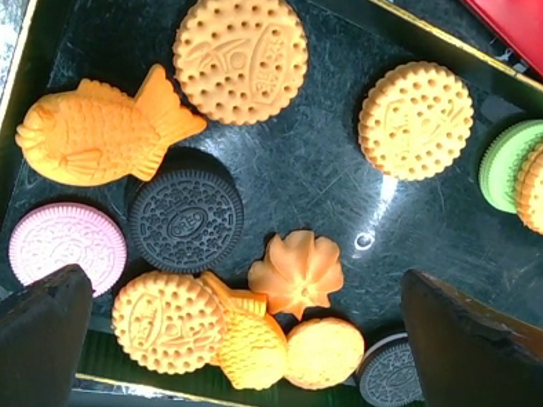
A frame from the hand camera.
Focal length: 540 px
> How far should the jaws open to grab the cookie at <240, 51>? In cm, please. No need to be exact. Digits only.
5
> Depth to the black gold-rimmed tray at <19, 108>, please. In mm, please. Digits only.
180
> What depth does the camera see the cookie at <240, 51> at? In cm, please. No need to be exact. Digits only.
19
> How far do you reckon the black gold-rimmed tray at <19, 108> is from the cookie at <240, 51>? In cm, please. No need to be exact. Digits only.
8
